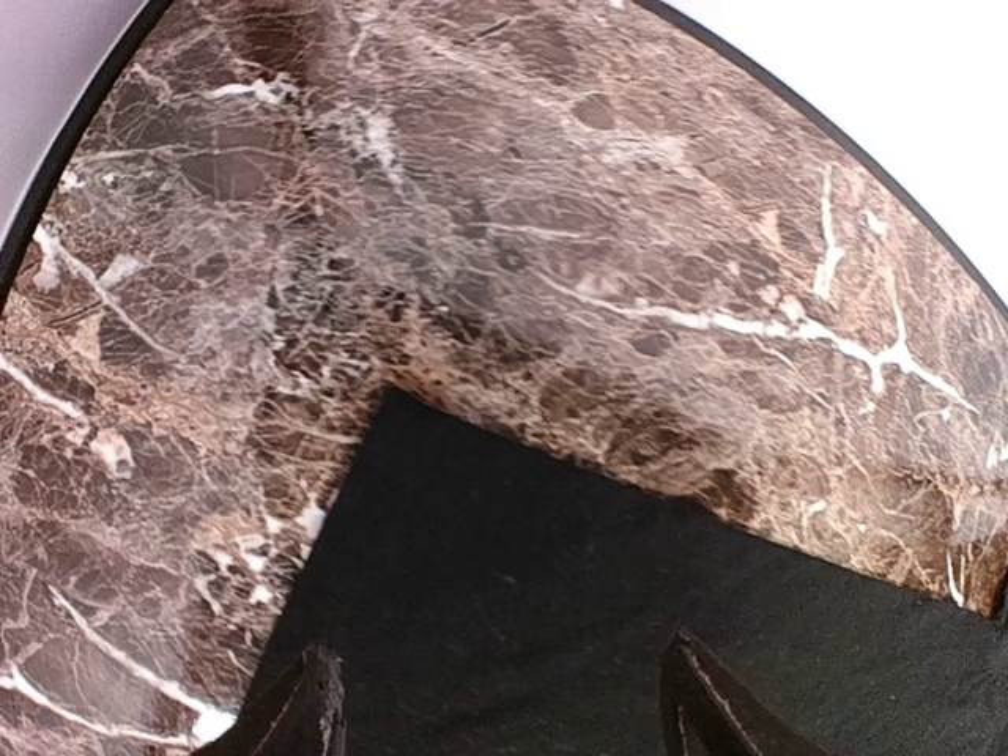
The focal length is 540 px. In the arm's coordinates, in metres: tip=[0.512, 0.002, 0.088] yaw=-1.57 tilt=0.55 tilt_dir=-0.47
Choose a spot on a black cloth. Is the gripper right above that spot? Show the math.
Black cloth: pixel (498, 591)
Where the gripper would land: (441, 572)
Gap right in the picture ≈ 0.018 m
Gap up in the picture ≈ -0.007 m
Picture right, in the arm's axes = (cos(yaw), sin(yaw)) = (cos(-1.57), sin(-1.57)) = (0.001, -1.000)
Picture up, in the arm's axes = (-sin(yaw), cos(yaw)) = (1.000, 0.001)
Move = gap right × picture right + gap up × picture up = 0.018 × (0.001, -1.000) + (-0.007) × (1.000, 0.001) = (-0.007, -0.018) m
Target = tip + move = (0.512, 0.002) + (-0.007, -0.018) = (0.505, -0.016) m
Length of the move = √((-0.007)² + (-0.018)²) = 0.019 m
Lined up (within 0.02 m)? 0.019 < 0.02, so yes
